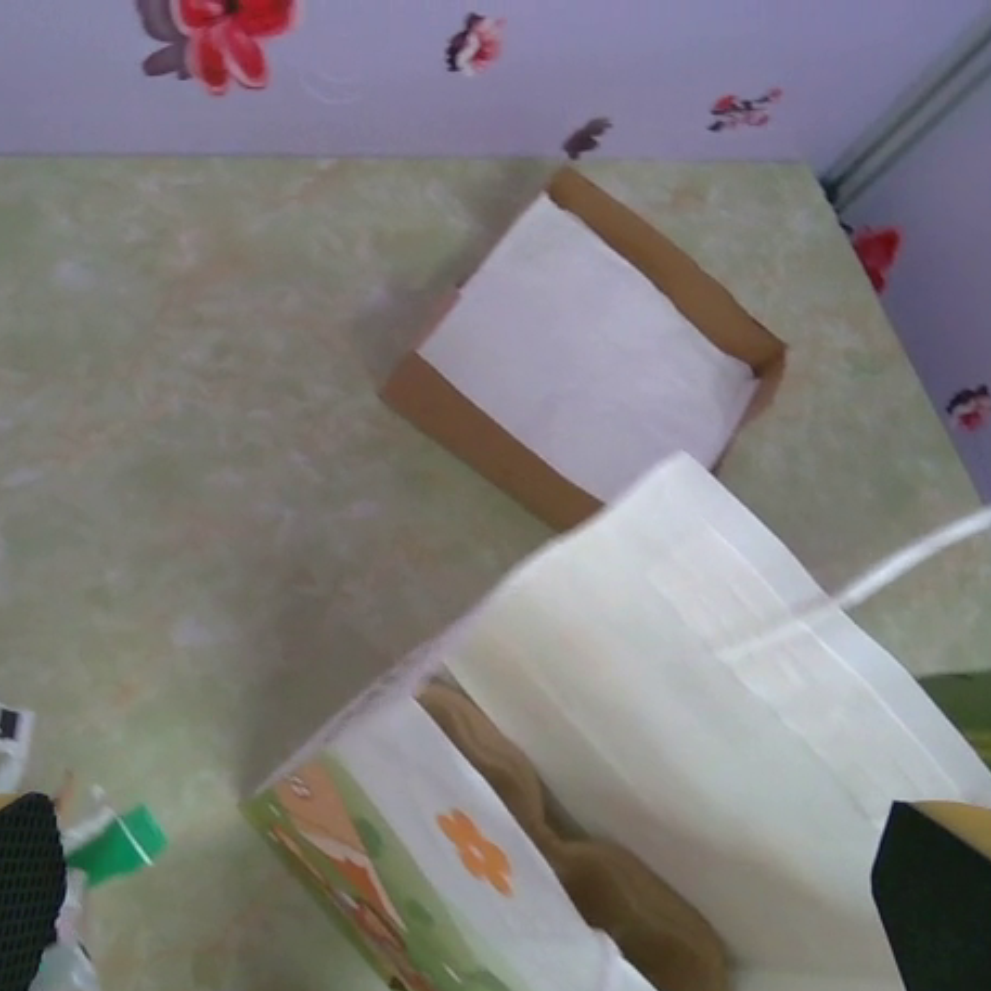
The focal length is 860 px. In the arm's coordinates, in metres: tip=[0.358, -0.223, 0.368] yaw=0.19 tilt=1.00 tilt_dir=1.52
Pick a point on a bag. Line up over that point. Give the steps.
Bag: at (738, 779)
Spot straight below the gripper: (196, 888)
Error right in the image ≈ 0.181 m
Error up in the image ≈ 0.039 m
Image right, in the arm's axes = (cos(yaw), sin(yaw)) = (cos(0.19), sin(0.19)) = (0.982, 0.189)
Image up, in the arm's axes = (-sin(yaw), cos(yaw)) = (-0.189, 0.982)
Move = error right × image right + error up × image up = 0.181 × (0.982, 0.189) + 0.039 × (-0.189, 0.982) = (0.170, 0.073) m
Target = tip + move = (0.358, -0.223) + (0.170, 0.073) = (0.528, -0.150) m
Length of the move = √(0.170² + 0.073²) = 0.185 m
Lined up before moving (within 0.02 m)? 0.185 ≥ 0.02, so no
